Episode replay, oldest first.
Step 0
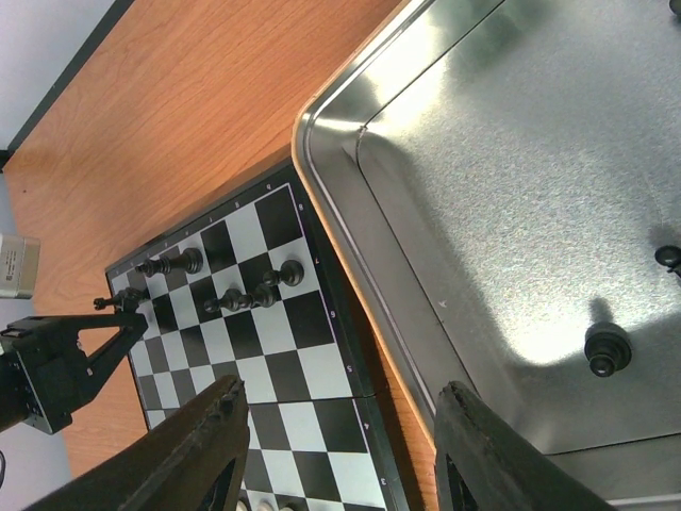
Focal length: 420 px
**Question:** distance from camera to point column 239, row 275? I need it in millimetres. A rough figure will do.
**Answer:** 279 mm, roughly.

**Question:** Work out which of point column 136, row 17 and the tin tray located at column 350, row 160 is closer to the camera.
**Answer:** That would be the tin tray located at column 350, row 160.

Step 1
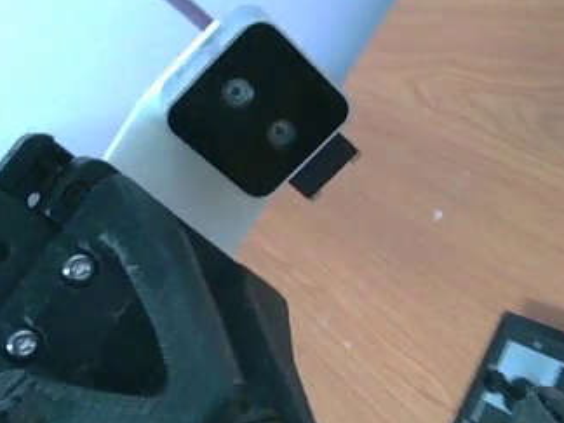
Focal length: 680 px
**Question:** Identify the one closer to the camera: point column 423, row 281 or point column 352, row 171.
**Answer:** Going with point column 423, row 281.

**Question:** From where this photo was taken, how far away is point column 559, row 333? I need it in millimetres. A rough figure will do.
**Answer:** 332 mm, roughly.

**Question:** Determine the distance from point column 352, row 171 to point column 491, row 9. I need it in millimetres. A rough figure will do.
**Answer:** Somewhere around 168 mm.

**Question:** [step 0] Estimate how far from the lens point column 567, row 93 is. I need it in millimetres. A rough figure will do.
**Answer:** Close to 164 mm.

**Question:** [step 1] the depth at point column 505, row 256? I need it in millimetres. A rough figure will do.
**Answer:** About 401 mm from the camera.

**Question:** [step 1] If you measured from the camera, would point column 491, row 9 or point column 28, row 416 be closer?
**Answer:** Pretty sure it's point column 28, row 416.

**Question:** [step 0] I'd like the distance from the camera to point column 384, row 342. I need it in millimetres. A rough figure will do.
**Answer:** The depth is 168 mm.

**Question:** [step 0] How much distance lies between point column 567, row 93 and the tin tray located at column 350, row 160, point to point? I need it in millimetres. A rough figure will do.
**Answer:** My estimate is 102 mm.

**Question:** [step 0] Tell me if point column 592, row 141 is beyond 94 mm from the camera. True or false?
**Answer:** true

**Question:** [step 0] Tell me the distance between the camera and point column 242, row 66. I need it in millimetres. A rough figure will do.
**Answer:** Roughly 275 mm.

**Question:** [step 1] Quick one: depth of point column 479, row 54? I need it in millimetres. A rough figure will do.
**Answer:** Point column 479, row 54 sits about 506 mm away.

